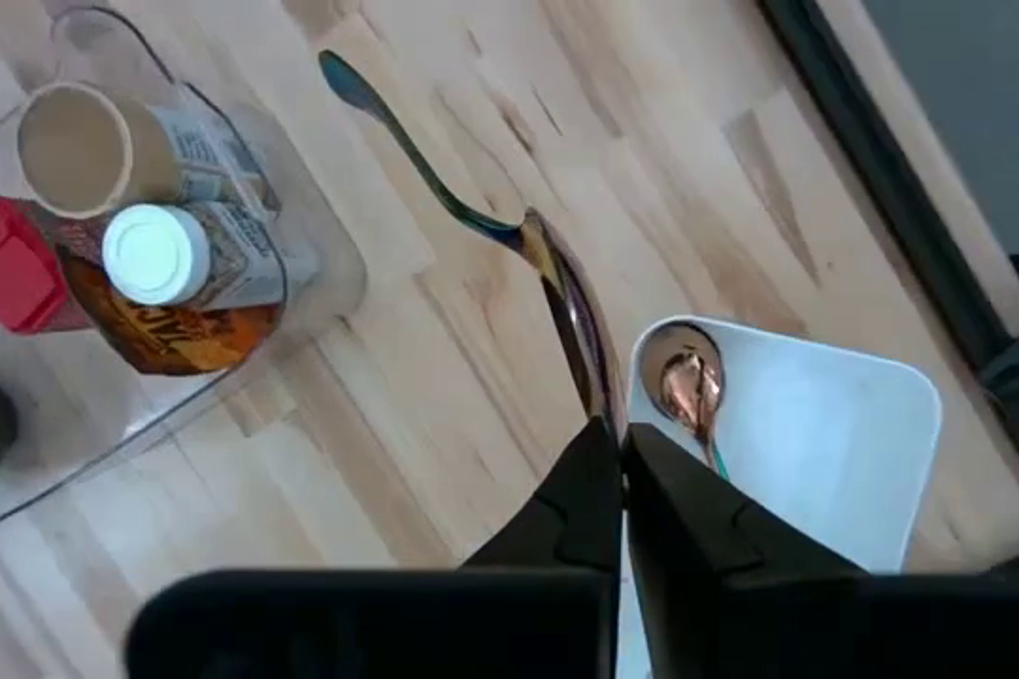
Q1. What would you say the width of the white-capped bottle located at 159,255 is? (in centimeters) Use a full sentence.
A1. The true width of the white-capped bottle located at 159,255 is 5.1 cm.

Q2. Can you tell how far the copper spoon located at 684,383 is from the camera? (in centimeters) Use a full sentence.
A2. In this image, the depth of the copper spoon located at 684,383 is roughly 32.1 cm.

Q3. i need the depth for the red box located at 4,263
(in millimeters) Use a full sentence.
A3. From the lens, the red box located at 4,263 is about 312 mm away.

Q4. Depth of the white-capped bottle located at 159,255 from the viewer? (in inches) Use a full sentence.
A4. The white-capped bottle located at 159,255 has a depth from the camera of 10.7 in.

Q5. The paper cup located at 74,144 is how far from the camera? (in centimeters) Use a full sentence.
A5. The camera is separated from the paper cup located at 74,144 by 27.1 cm.

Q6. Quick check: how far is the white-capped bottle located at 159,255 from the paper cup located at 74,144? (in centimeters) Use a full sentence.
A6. The Euclidean distance from the white-capped bottle located at 159,255 to the paper cup located at 74,144 measures 6.2 cm.

